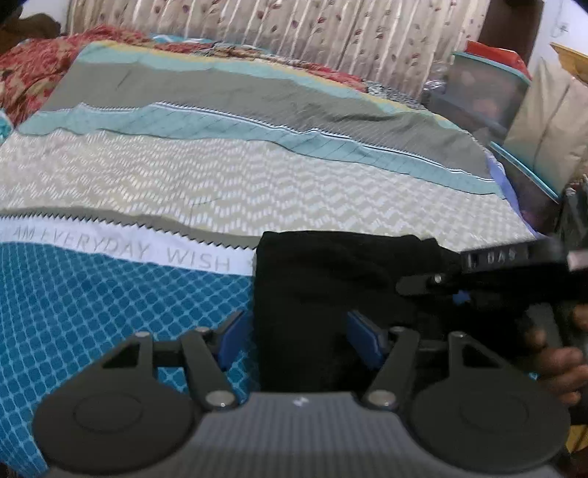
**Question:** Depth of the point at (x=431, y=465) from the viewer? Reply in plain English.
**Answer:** The depth of the point at (x=431, y=465) is 1.4 inches.

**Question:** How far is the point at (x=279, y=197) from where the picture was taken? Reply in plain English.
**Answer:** In camera coordinates, the point at (x=279, y=197) has a depth of 14.9 inches.

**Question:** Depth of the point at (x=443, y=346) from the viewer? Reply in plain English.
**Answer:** The z-distance from the camera to the point at (x=443, y=346) is 3.4 inches.

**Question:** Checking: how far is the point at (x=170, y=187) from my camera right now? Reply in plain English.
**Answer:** By my estimate, the point at (x=170, y=187) is 12.5 inches from the camera.

